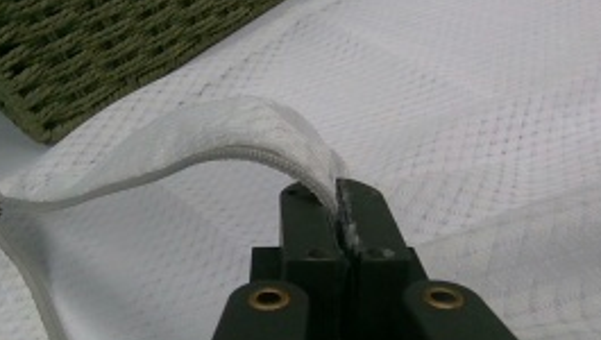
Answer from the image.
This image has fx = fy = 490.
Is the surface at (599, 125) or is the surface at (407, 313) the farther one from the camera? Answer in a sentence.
The surface at (599, 125) is further away.
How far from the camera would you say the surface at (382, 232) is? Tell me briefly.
Maybe 8.8 cm.
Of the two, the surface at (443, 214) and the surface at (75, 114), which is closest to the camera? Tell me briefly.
Closer: the surface at (443, 214)
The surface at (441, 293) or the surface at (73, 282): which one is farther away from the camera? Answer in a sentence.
The surface at (73, 282) lies farther out.
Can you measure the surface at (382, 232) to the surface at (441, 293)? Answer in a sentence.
The distance is about 1.7 cm.
